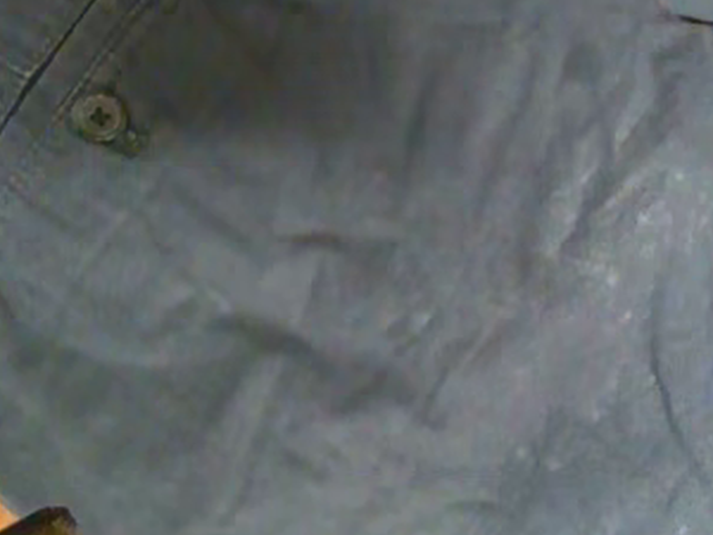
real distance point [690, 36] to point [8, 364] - 243 millimetres.
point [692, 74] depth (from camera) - 249 millimetres.
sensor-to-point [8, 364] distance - 249 millimetres.
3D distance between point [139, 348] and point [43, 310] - 31 millimetres.
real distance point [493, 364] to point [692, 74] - 119 millimetres.
